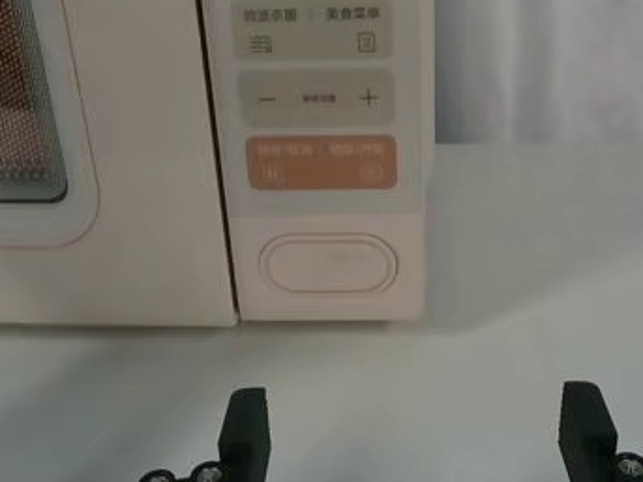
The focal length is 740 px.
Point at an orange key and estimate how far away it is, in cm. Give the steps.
Pixel: (325, 162)
Edges: (248, 163), (396, 163)
Span in pixels = 396 - 248 = 148 px
Real span ≈ 5.8 cm
Distance from the camera = focal length · real span / span in pixels = 740 · 5.8 / 148 = 29.0 cm
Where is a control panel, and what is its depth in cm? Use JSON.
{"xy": [328, 265], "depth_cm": 30.7}
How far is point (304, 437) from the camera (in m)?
0.28
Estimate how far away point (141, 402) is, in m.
0.29
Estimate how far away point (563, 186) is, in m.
0.47
